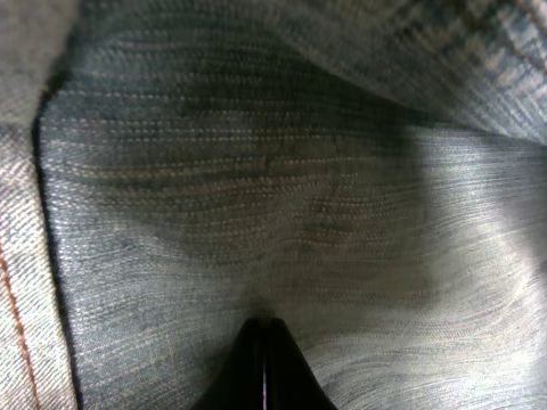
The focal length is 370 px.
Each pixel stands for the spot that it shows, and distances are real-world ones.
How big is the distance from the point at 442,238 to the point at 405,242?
0.016 meters

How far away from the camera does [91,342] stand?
77 mm

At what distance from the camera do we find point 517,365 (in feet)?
0.484

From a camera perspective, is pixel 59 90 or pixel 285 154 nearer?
pixel 59 90

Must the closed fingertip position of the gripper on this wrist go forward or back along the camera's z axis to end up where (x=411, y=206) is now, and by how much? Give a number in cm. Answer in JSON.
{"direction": "forward", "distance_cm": 2.2}

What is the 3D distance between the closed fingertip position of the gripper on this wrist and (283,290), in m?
0.013

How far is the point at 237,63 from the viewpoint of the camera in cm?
8.3

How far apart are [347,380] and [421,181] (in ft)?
0.220

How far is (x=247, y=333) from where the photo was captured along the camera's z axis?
8.3cm

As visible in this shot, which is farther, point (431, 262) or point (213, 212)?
point (431, 262)

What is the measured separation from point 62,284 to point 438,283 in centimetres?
11.1

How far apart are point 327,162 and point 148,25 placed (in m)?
0.054

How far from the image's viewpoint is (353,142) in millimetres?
105

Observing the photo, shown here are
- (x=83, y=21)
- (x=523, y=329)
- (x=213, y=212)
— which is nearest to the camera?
(x=83, y=21)

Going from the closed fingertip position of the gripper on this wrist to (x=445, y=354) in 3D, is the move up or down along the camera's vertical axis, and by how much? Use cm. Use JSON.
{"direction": "down", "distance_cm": 1.9}

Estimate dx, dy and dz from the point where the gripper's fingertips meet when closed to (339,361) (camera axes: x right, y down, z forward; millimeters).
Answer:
(23, 15, 19)

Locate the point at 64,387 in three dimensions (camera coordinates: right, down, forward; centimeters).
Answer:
(-4.3, 3.8, 7.5)

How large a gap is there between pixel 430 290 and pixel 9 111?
0.125 metres

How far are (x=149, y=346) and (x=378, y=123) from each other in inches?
3.33

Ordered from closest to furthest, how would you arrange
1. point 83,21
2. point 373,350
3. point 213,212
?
point 83,21, point 213,212, point 373,350

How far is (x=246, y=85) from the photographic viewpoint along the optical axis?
0.086 metres

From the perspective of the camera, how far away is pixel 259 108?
89mm

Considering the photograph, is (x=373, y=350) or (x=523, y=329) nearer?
(x=373, y=350)

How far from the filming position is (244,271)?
0.094 m

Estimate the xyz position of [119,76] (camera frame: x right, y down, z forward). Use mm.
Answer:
(-31, -26, 74)

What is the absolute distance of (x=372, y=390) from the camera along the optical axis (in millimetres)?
120

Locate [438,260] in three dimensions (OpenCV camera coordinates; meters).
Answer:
(0.055, 0.018, 0.123)
